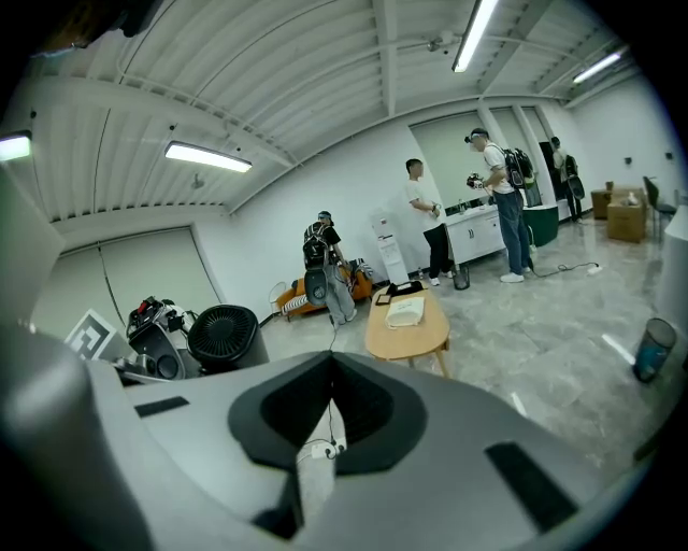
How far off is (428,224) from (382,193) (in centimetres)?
91.1

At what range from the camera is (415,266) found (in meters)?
2.552

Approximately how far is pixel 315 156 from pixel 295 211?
104.3cm

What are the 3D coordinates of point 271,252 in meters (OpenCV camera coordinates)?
(-1.330, -0.462, 3.143)

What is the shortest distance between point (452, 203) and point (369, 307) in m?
2.169

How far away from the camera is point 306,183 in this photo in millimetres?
2608

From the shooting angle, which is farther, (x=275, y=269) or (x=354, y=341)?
(x=275, y=269)

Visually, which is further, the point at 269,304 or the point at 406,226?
the point at 269,304

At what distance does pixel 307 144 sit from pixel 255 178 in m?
1.130

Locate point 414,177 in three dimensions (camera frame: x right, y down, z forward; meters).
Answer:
(1.006, -1.276, 1.805)

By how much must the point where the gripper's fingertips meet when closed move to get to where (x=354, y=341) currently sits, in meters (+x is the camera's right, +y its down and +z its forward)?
(0.190, 0.657, 1.545)

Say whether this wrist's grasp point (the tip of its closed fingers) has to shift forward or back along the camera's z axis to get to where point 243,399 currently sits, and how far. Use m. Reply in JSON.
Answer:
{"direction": "back", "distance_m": 0.045}

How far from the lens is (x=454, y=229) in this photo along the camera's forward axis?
1.867 meters

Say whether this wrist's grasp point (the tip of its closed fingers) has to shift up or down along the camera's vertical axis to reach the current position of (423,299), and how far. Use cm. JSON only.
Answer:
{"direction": "down", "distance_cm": 11.3}

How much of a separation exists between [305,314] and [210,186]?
2817 millimetres

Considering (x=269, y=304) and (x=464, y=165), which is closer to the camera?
(x=464, y=165)

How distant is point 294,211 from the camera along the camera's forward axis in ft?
9.196

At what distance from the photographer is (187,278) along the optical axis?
85.47 inches

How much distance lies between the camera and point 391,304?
3.832ft

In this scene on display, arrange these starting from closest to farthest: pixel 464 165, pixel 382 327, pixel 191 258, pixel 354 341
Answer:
pixel 382 327, pixel 354 341, pixel 464 165, pixel 191 258

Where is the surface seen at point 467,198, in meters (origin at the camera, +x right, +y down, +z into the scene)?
(2.165, -1.276, 2.127)

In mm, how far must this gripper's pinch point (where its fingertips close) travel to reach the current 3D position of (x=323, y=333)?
2120

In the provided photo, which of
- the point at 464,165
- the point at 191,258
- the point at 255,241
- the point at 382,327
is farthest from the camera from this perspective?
the point at 255,241

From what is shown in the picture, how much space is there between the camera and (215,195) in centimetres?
240.9

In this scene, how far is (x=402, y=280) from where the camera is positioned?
7.775 feet

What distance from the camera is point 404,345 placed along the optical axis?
741mm

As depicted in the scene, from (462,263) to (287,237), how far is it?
296.0cm
